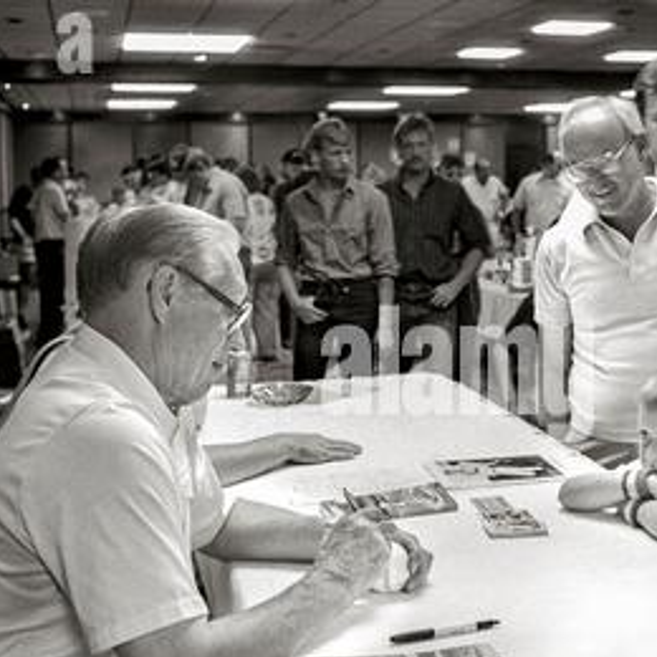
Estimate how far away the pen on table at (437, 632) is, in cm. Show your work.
Opposite edges: (388, 640), (500, 624)
Real size ~ 14.5 cm
Apparent size = sqrt((500 - 388)**2 + (640 - 624)**2) = 113 px
Focal length ~ 1250 px
Depth = focal length * real size / apparent size = 1250 * 14.5 / 113 = 160.4 cm
